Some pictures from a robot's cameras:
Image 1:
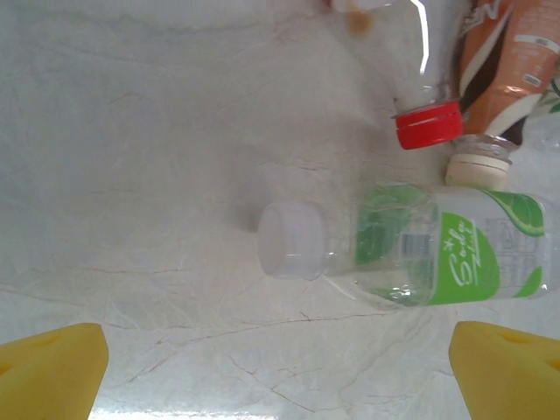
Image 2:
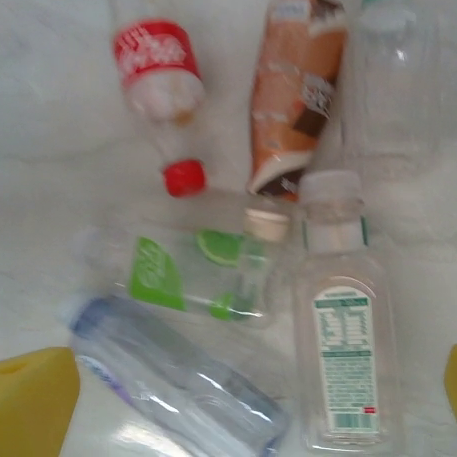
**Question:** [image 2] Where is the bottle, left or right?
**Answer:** right

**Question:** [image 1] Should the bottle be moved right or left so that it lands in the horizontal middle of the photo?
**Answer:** left

